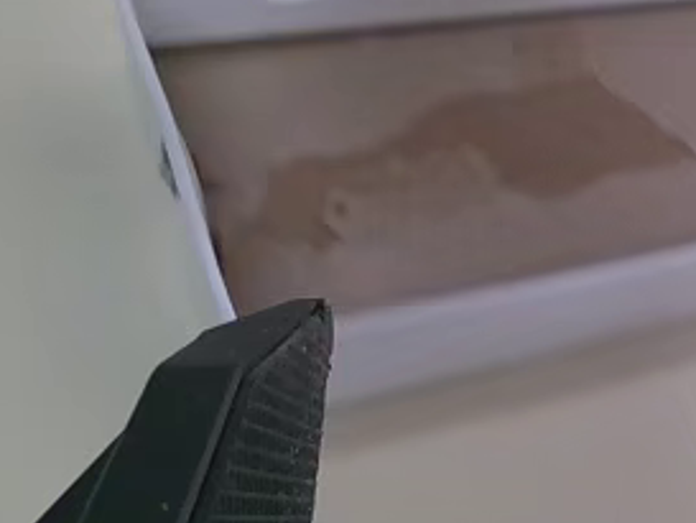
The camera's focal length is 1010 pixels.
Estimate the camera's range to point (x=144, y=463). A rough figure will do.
7 centimetres.
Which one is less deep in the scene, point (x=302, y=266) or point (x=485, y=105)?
Point (x=302, y=266).
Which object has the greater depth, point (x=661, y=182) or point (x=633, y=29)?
Point (x=633, y=29).
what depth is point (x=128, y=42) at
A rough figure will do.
20 centimetres.
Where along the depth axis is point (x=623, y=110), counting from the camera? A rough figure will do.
22 centimetres.
